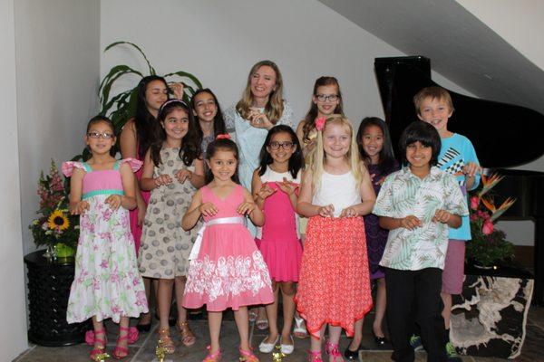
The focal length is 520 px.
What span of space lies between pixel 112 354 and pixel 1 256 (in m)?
0.78

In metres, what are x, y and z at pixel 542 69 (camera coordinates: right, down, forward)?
(1.62, -0.67, 3.12)

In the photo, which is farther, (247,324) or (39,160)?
(39,160)

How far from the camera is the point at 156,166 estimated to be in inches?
115

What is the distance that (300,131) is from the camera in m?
3.15

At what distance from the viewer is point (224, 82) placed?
4.88 metres

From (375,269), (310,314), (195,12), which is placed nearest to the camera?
(310,314)

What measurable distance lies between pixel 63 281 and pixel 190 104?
1.31 metres

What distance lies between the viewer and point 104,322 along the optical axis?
10.8 ft

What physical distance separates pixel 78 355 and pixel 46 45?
2041mm

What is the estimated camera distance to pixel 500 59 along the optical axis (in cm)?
344

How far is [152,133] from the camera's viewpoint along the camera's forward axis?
3.12 metres

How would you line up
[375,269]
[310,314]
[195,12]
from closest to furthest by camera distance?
[310,314], [375,269], [195,12]

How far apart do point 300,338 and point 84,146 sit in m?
2.46

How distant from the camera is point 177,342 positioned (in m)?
2.99

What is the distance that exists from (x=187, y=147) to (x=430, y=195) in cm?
133

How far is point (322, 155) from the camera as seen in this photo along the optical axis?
2.60 m

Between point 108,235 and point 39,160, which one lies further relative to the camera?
point 39,160

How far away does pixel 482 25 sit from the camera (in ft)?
9.89

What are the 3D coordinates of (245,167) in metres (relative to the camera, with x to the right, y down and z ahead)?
(-0.16, -0.08, 3.20)

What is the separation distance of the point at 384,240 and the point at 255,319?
995 millimetres

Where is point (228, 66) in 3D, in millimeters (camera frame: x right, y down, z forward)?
(-402, -1071, 4871)

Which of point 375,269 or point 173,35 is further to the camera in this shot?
point 173,35
